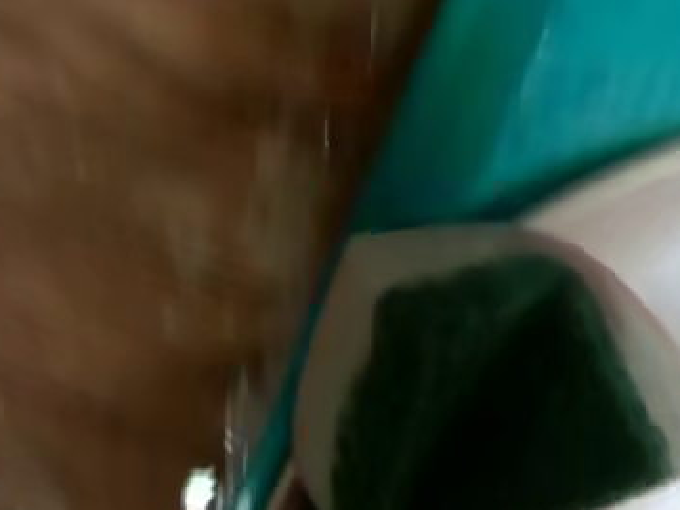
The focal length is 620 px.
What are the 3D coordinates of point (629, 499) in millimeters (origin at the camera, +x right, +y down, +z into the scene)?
(46, 39, 95)

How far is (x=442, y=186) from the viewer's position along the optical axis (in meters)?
0.10

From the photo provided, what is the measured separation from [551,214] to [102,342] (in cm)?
8.1

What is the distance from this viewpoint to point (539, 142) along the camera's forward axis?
9.1cm

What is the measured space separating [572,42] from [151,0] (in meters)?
0.07

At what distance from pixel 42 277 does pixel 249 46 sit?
0.181 feet

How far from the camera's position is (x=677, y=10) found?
87 millimetres

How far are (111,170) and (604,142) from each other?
80 millimetres

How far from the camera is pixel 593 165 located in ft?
0.29

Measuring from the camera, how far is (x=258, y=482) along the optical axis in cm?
11.3

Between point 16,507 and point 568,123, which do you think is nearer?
point 568,123

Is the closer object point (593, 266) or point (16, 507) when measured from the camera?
point (593, 266)

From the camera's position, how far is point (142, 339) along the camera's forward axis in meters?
0.11

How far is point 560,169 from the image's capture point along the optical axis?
0.299 ft

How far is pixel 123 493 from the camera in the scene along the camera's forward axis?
11.7 cm

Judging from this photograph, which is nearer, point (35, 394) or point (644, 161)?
point (644, 161)

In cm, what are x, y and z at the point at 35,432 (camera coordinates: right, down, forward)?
(-5.7, 3.4, 11.8)

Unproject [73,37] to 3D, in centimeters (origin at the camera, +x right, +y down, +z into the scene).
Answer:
(-4.4, -3.6, 10.6)

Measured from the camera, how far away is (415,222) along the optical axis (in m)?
0.10

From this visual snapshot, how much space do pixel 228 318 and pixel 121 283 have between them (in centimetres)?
2.0
